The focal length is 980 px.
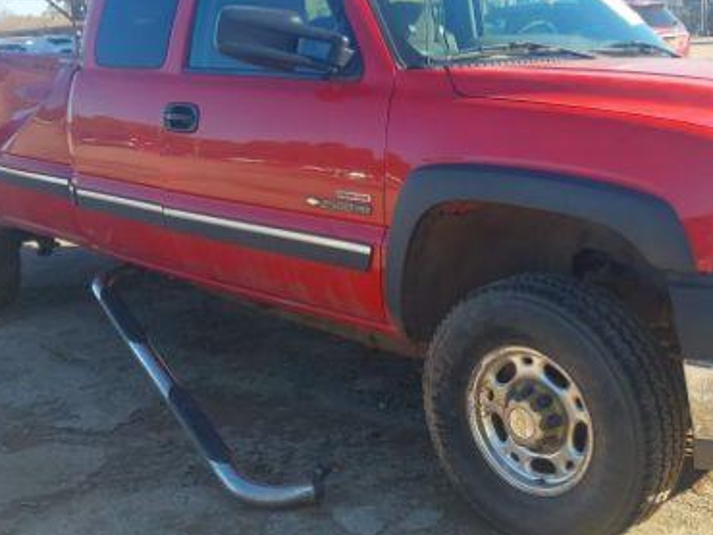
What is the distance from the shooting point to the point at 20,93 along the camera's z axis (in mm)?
5252

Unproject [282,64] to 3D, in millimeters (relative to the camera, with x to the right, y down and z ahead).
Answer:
(-252, -700, 3412)

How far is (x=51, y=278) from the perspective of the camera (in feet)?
22.7

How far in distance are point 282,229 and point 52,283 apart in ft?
11.8

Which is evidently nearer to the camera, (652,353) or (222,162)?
(652,353)

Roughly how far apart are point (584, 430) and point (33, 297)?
4.44 meters

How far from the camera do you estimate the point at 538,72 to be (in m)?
3.03

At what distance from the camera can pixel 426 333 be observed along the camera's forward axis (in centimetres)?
344

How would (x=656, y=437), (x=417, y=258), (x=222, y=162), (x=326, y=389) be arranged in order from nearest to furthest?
1. (x=656, y=437)
2. (x=417, y=258)
3. (x=222, y=162)
4. (x=326, y=389)

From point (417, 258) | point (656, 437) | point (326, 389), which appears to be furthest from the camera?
point (326, 389)

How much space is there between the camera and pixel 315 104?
136 inches

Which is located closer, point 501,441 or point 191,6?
point 501,441

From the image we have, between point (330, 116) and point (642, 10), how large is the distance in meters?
16.1

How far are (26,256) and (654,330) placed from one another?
592 cm

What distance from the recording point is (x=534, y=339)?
9.45 ft

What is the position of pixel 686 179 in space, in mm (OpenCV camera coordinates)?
(860, -229, 2487)

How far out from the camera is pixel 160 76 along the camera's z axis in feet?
13.8

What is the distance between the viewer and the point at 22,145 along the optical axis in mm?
5213

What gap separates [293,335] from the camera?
5349 millimetres

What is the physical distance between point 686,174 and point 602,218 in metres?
0.26

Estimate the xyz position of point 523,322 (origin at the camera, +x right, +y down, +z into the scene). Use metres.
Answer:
(0.50, 0.16, 2.89)

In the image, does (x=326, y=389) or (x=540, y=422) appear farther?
(x=326, y=389)

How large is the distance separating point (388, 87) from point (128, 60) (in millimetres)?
1689
